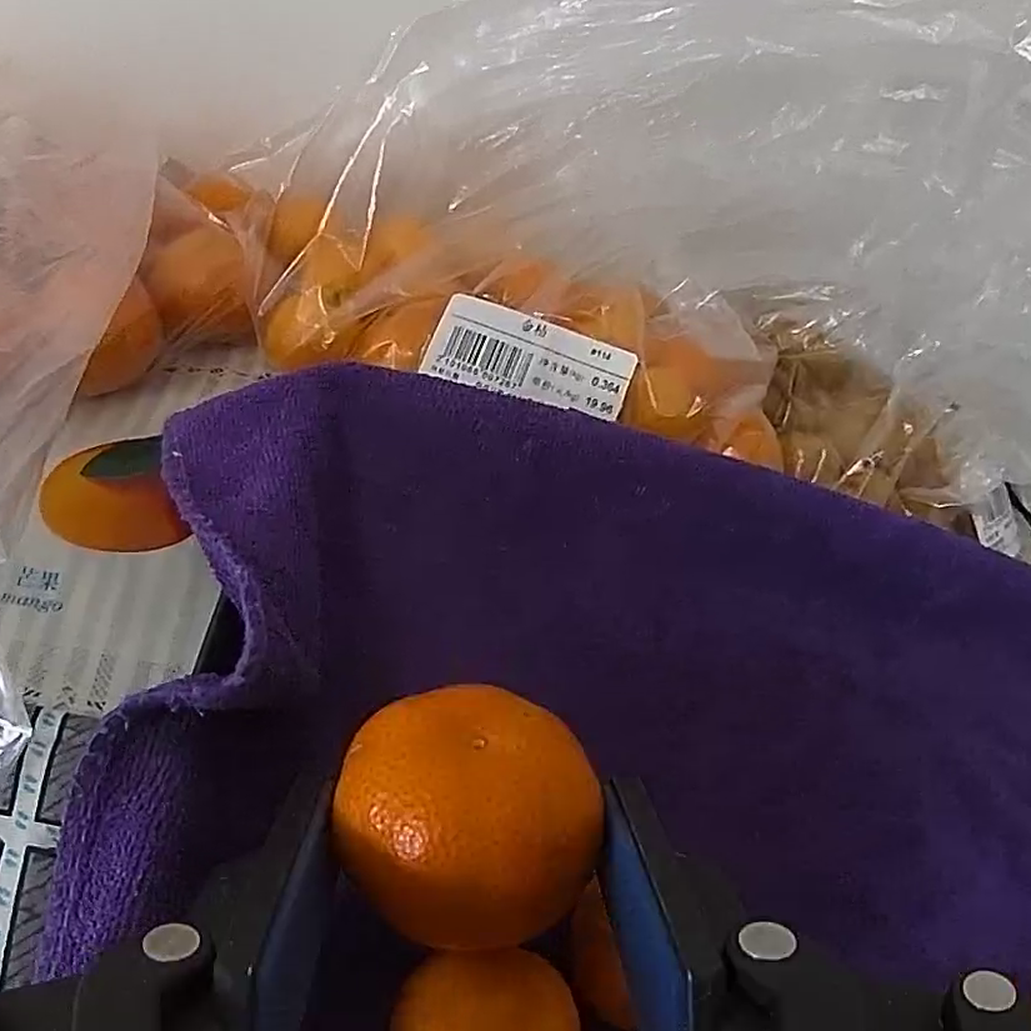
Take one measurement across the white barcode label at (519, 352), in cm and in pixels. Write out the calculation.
True span ≈ 5.6 cm
Endpoints: (435, 332), (629, 380)
Apparent span = √((629 - 435)² + (380 - 332)²) = 200 px
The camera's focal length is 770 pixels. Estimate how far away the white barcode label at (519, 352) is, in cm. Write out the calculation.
Distance = focal length × true span / apparent span = 770 × 5.6 / 200 = 21.6 cm
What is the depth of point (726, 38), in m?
0.175
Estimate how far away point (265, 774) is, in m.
0.132
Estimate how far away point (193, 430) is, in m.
0.156
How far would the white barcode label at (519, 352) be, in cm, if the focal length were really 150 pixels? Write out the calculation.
Distance = focal length × true span / apparent span = 150 × 5.6 / 200 = 4.2 cm
